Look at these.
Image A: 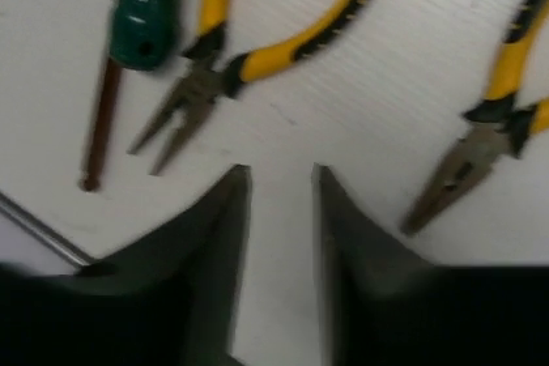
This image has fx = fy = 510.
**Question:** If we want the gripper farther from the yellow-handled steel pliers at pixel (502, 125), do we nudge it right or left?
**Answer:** left

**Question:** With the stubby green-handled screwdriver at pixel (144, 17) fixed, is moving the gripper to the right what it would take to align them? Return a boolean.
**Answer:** false

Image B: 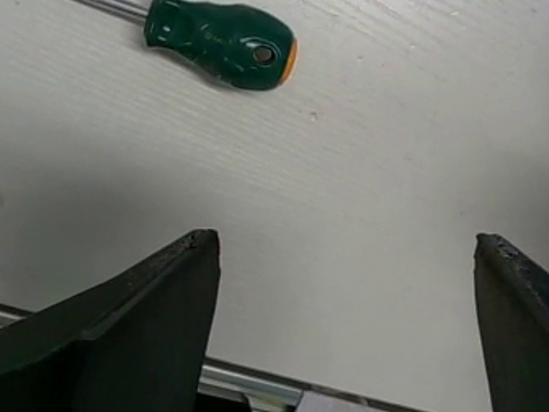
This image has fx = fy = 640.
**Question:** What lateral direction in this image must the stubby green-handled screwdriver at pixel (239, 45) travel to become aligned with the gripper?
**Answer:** right

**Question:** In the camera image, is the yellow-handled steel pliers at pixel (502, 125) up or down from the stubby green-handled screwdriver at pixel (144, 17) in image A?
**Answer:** down

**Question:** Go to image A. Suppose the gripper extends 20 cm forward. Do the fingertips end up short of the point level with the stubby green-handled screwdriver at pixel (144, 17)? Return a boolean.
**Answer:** false

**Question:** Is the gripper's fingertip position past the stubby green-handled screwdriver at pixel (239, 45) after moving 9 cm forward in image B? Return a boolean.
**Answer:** false

